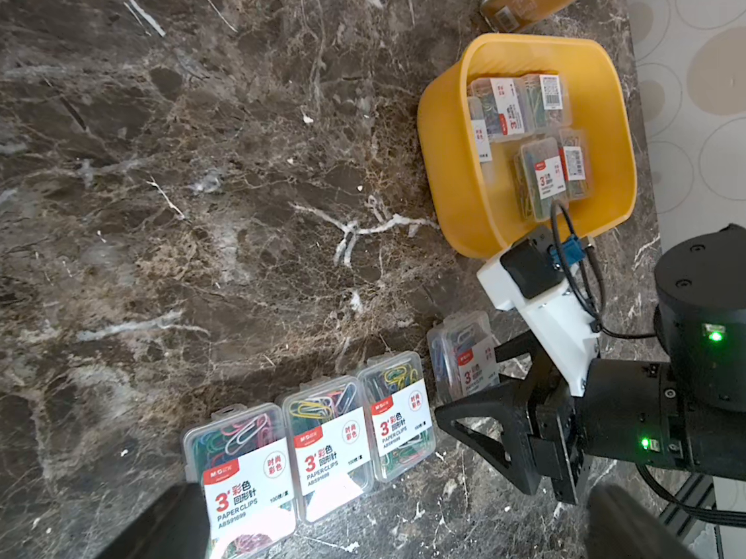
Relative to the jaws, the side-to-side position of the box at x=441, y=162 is 3.6 cm right.
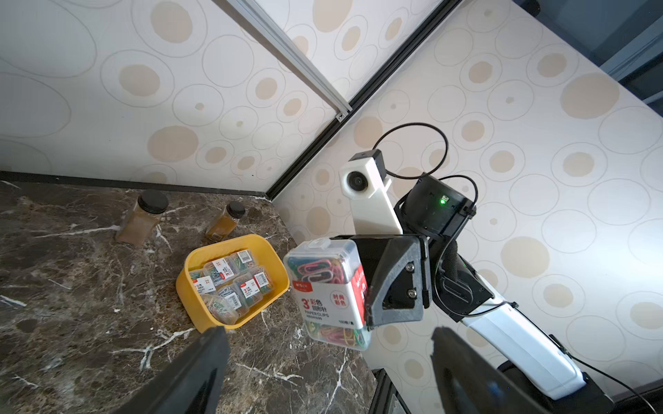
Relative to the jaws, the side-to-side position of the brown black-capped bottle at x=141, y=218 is 32.3 cm left.
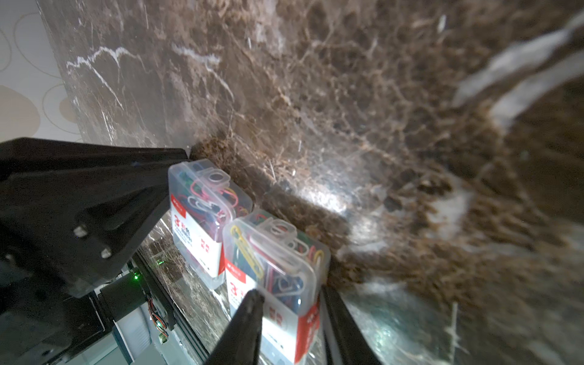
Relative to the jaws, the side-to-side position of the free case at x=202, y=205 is 4.9 cm left.
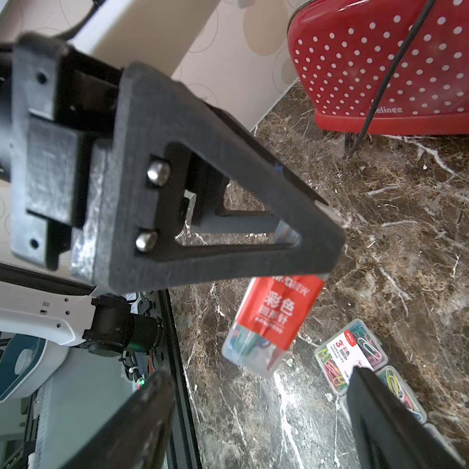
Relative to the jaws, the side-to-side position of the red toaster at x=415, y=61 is 16.1 cm right.
